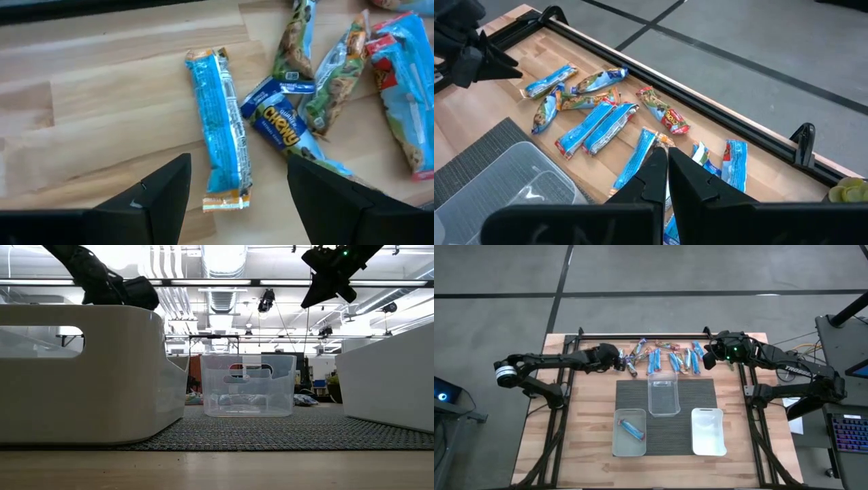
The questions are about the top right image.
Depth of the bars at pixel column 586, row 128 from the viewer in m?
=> 0.396 m from the camera.
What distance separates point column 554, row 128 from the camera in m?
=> 0.431 m, roughly.
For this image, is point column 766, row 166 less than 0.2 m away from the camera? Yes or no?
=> No
